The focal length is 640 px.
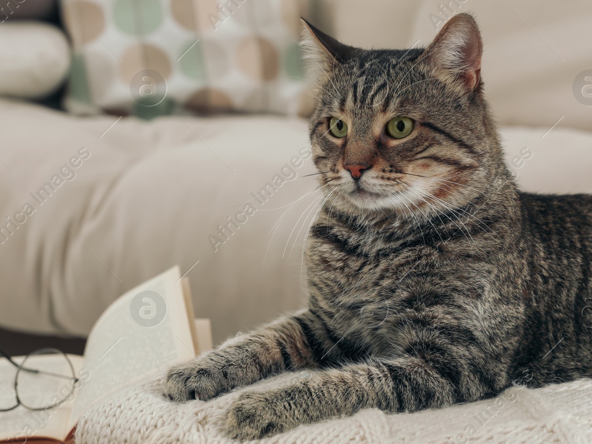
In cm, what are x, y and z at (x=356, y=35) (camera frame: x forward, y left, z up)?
(163, -15, 48)

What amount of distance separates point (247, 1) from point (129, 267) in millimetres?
791

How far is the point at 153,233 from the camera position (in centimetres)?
119

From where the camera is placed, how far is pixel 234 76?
162 cm

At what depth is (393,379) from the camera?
671mm

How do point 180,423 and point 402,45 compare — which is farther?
point 402,45

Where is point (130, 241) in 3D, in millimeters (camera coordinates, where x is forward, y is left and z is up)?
(1194, 315, -37)

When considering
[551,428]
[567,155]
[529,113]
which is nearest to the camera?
[551,428]

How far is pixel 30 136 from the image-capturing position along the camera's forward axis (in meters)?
1.34

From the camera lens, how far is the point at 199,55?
1.61 m

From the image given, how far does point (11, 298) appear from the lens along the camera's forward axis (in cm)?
125

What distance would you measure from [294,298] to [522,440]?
2.05 ft

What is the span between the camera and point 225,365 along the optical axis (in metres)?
0.71

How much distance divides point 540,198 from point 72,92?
1223 mm

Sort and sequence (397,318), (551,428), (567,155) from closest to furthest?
(551,428)
(397,318)
(567,155)

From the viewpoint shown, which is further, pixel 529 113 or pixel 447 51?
pixel 529 113

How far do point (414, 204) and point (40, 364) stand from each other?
62 cm

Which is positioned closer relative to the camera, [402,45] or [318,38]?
[318,38]

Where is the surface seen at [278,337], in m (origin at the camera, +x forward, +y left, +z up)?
(0.79, 0.02, -0.14)

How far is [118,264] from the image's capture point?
1200mm

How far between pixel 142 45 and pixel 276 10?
0.35 m

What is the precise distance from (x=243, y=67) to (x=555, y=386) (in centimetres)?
116

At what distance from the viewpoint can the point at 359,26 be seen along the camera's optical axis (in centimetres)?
164
